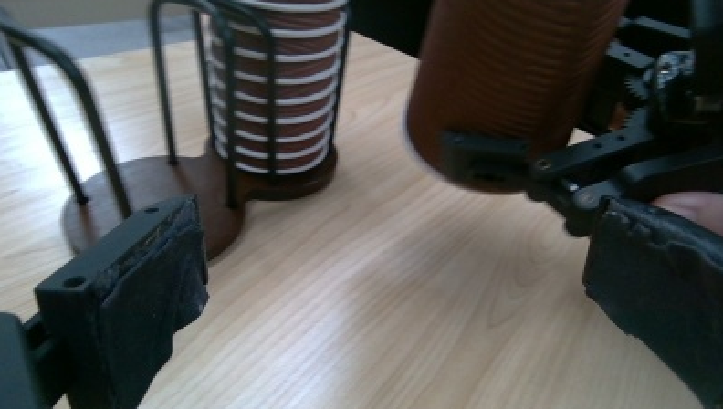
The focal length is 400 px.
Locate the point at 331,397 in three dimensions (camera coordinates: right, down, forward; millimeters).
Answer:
(-15, 93, 190)

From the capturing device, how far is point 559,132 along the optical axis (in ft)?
0.60

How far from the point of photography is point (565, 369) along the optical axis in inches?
8.78

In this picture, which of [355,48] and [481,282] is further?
[355,48]

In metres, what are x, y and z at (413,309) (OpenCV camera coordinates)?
(0.031, 0.063, 0.237)

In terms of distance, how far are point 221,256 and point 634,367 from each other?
253 millimetres

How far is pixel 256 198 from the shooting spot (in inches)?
11.24

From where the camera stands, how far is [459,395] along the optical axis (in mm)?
202

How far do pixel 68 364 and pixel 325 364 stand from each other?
0.509ft

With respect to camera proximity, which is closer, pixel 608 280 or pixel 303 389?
pixel 608 280

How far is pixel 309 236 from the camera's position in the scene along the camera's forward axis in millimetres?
270

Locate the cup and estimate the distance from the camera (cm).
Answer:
[517, 77], 16.5 cm

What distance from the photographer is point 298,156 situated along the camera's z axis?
282 mm

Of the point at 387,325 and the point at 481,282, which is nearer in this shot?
the point at 387,325

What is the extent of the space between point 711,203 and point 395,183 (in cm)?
21.2

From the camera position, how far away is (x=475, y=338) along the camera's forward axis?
9.02 inches

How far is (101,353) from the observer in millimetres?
61

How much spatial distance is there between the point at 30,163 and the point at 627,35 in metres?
0.38
